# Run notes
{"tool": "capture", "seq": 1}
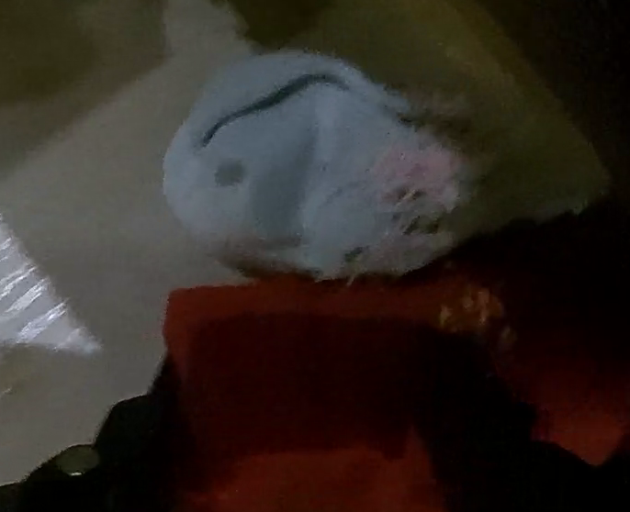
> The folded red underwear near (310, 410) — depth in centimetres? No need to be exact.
around 10 cm
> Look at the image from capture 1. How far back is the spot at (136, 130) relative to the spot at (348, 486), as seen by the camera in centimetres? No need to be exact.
around 3 cm
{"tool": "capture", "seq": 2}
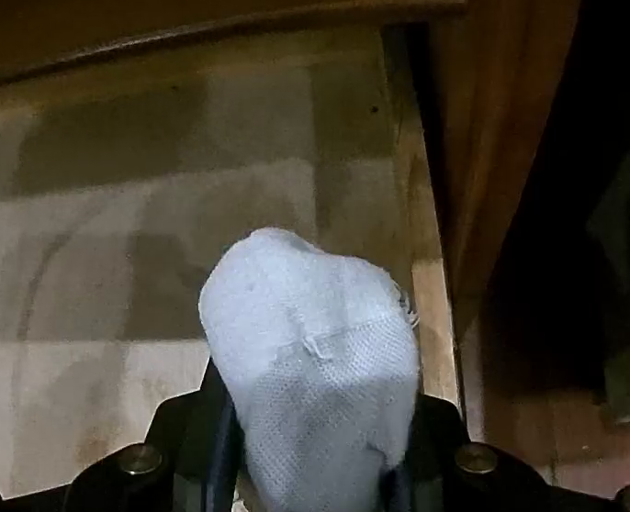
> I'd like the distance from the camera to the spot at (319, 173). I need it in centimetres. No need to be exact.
around 27 cm
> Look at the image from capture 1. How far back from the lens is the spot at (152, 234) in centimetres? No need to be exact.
around 13 cm
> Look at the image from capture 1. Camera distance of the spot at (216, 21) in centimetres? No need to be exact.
around 14 cm
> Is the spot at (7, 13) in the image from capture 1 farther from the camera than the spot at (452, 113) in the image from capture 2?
no
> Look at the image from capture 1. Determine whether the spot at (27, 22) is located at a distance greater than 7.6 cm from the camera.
yes
